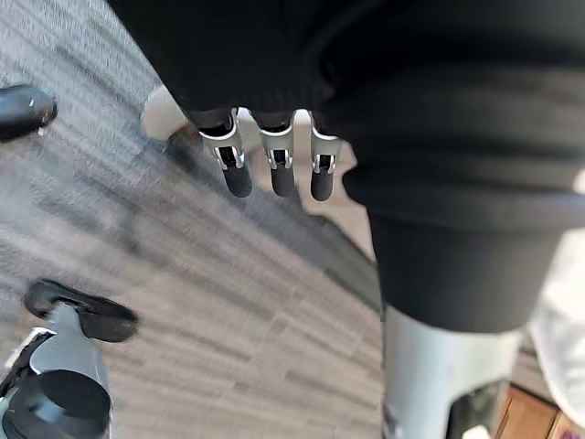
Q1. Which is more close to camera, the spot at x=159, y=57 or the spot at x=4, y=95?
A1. spot at x=159, y=57

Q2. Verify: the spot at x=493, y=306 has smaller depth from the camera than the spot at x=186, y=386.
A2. Yes.

